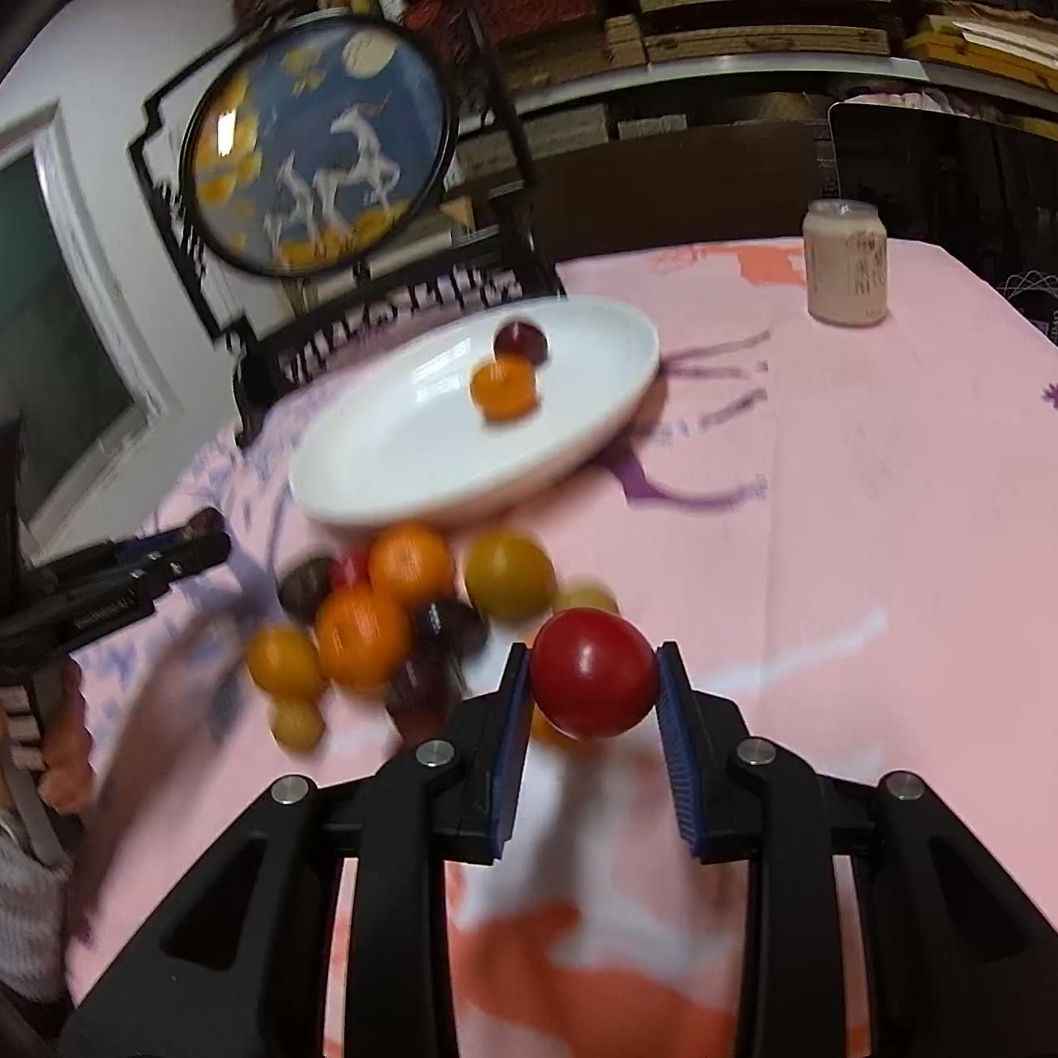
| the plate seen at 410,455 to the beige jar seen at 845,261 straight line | 13.0 inches |
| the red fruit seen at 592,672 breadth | 1.1 inches |
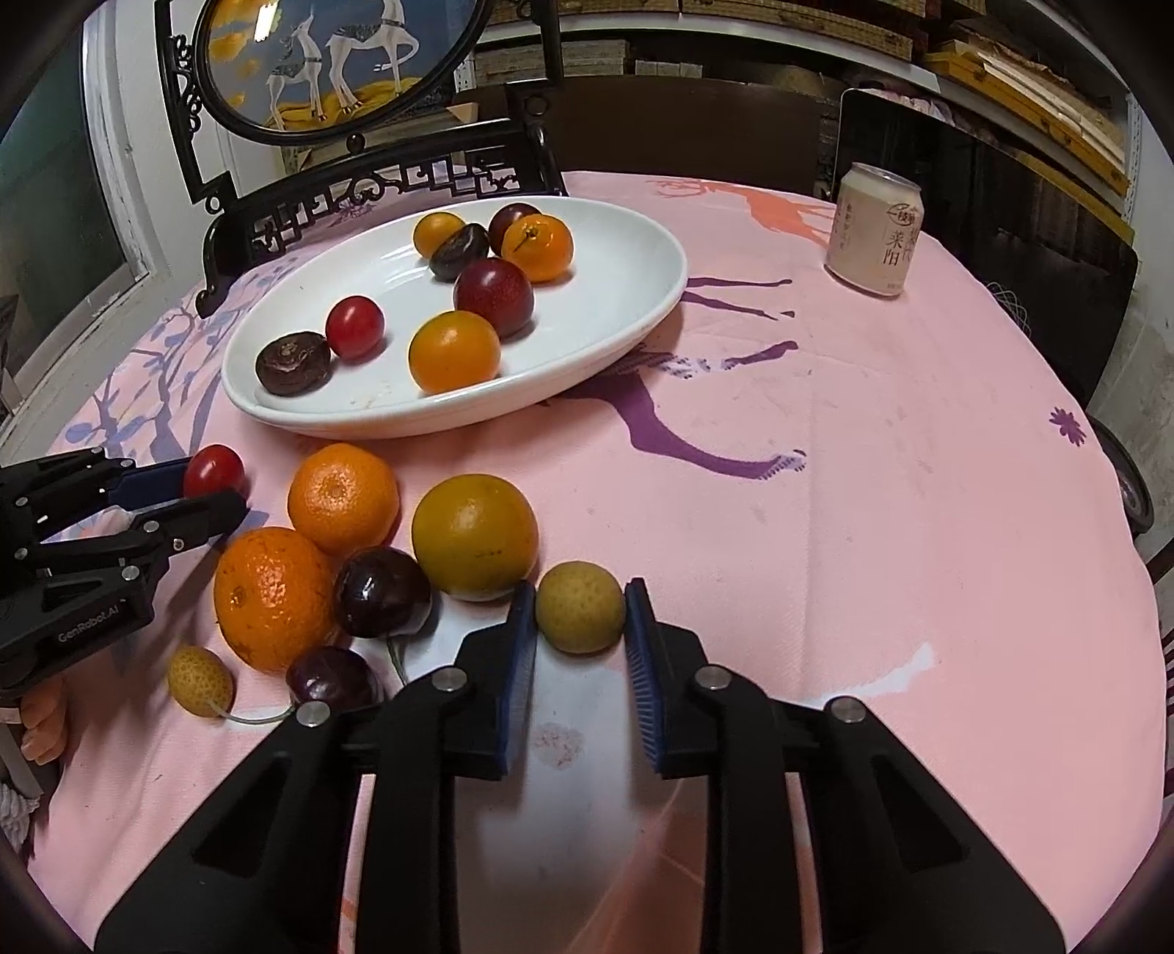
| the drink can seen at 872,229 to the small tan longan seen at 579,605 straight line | 11.7 inches |
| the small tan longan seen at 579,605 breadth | 0.9 inches |
